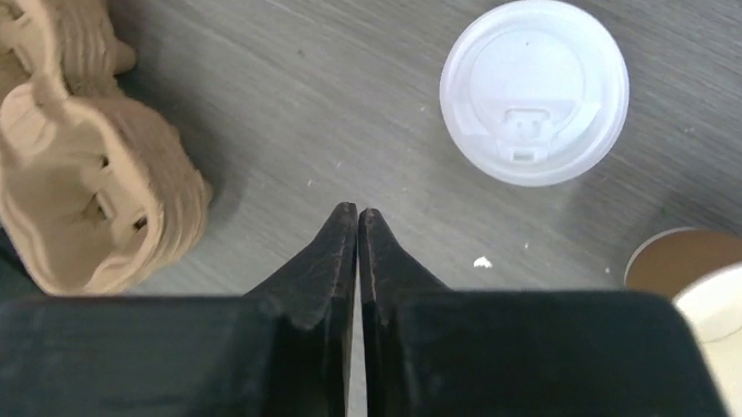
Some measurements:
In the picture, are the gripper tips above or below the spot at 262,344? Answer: above
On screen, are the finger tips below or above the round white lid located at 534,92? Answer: below
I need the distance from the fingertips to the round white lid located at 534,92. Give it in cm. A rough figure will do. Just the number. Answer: 15
